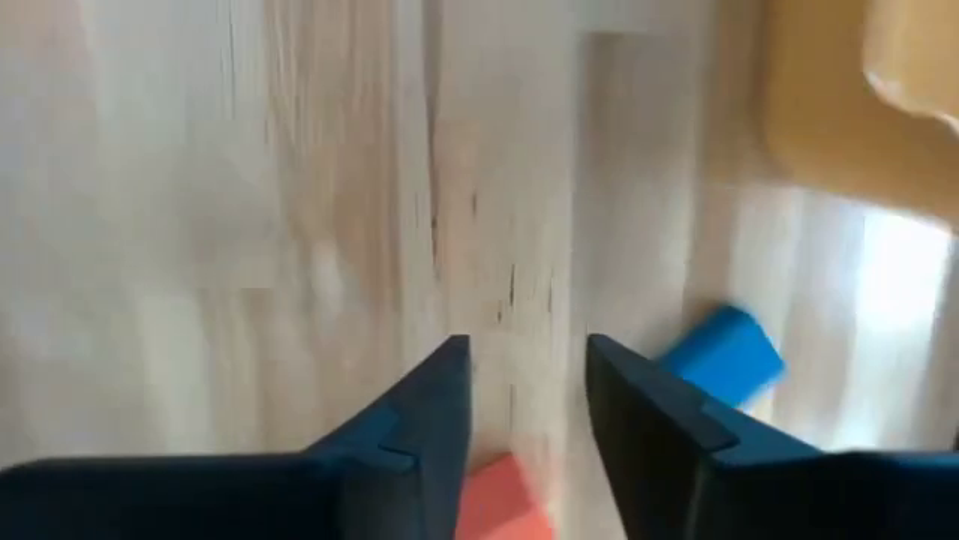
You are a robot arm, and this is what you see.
Query: If the gripper heads right from where it is now, is it moving toward the blue block at 724,357?
Result: yes
Query: For the red block at 502,503, the stationary target, which direction must the blue block at 724,357 be moved horizontally in the image?
Result: left
Query: In the picture, does the path from the blue block at 724,357 to the red block at 502,503 go down or up?
Result: down
Query: Is advancing the gripper 10 cm enough to take its fingertips past the blue block at 724,357?
Result: yes
Query: Would the fingertips overshoot the red block at 502,503 if the gripper advanced 6.6 cm?
Result: yes
